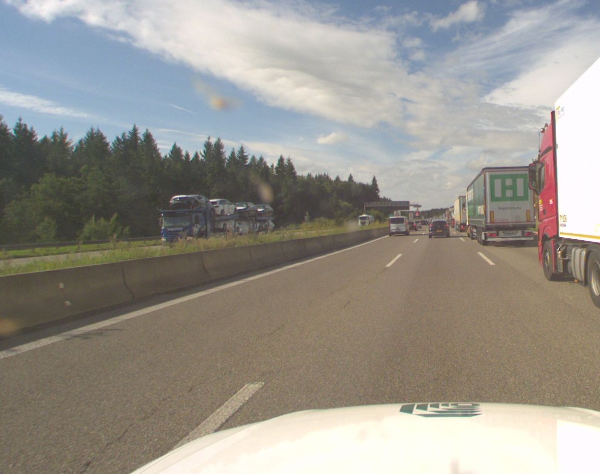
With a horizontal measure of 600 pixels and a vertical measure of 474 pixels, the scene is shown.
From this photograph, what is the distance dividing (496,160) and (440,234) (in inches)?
667

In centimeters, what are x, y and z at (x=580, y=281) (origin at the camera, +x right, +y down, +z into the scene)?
(544, 89, 855)

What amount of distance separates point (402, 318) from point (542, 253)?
253 inches

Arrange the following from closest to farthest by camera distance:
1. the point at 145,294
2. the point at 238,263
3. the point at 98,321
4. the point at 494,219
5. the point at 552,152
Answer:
the point at 98,321, the point at 552,152, the point at 145,294, the point at 238,263, the point at 494,219

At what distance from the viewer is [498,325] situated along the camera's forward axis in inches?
256

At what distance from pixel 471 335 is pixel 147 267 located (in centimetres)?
863

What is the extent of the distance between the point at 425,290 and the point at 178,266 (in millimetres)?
6734

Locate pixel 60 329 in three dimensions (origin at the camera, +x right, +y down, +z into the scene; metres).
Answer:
(-3.48, 1.38, 8.88)

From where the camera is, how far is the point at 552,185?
392 inches

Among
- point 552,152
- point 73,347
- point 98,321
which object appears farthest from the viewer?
point 552,152

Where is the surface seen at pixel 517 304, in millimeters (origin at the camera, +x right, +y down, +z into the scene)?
(3788, 1195, 7967)

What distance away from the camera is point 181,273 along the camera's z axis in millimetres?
14069

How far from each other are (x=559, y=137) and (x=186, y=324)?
7.72 meters

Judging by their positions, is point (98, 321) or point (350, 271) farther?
point (350, 271)

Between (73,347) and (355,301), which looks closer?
(73,347)

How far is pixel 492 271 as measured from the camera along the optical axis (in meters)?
13.2

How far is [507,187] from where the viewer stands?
73.6ft

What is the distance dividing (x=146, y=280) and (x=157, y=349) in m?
6.02

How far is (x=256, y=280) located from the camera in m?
14.3

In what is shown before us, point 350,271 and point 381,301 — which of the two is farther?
point 350,271

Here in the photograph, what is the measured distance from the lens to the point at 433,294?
9523 millimetres

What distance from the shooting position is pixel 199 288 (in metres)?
13.2

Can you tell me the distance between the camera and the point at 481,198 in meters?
23.0
